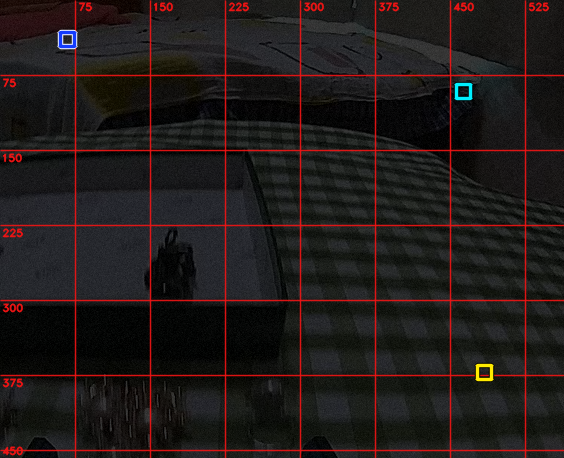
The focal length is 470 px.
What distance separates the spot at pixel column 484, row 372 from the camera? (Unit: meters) Approximately 0.229 meters
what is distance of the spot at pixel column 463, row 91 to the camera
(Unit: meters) Approximately 1.498 meters
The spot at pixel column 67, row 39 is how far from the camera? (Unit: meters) Approximately 1.521 meters
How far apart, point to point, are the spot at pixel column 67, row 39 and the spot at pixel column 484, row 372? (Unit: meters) Approximately 1.752 meters
